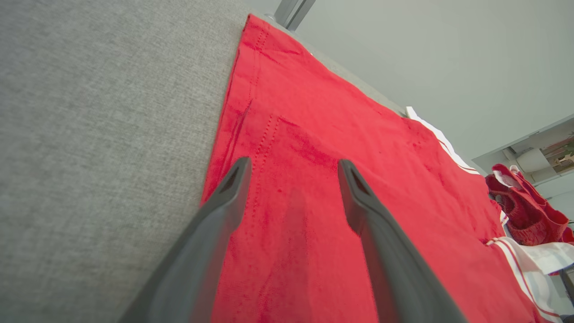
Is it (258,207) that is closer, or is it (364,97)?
(258,207)

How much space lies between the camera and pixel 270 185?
113 mm

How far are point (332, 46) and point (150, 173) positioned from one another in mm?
565

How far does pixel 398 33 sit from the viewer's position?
514mm

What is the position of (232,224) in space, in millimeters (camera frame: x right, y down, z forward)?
(-20, 25, 81)

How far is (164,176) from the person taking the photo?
8.8 cm

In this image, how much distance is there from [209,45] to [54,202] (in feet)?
0.388

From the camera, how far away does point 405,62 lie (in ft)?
1.867

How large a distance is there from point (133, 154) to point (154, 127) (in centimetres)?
1.6

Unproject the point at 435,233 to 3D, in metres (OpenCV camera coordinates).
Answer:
(0.126, 0.067, 0.183)

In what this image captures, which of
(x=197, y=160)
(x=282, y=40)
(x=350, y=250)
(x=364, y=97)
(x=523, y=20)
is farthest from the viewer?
(x=523, y=20)

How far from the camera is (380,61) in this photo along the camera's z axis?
0.571 metres

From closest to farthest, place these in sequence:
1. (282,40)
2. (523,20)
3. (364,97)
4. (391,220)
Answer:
(391,220) → (282,40) → (364,97) → (523,20)

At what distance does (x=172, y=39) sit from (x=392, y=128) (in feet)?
0.703

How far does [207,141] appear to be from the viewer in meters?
0.106

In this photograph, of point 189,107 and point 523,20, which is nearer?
point 189,107

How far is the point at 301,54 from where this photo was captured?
193mm

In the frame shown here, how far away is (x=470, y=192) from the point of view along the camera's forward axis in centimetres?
27.0

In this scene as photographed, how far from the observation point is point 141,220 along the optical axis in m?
0.077

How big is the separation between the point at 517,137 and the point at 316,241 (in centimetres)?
105.0

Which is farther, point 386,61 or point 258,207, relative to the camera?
point 386,61

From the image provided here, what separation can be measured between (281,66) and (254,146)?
86mm

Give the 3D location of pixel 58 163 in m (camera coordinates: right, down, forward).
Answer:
(-0.077, 0.003, 0.071)
